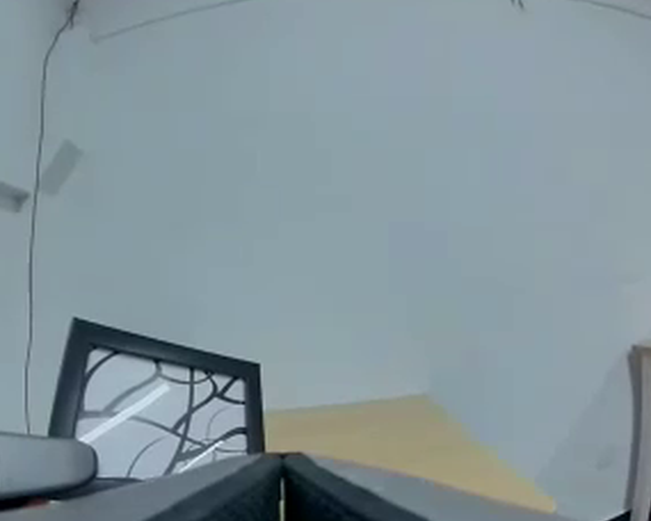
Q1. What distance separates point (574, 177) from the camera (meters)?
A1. 1.022 meters.

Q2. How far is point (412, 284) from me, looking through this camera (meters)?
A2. 0.966 meters.

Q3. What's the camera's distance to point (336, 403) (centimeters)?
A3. 91.6 centimeters.

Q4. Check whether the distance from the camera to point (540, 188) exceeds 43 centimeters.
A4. Yes.

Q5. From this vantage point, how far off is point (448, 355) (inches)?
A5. 37.0 inches.

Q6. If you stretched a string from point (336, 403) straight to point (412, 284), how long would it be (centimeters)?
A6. 39.4 centimeters.

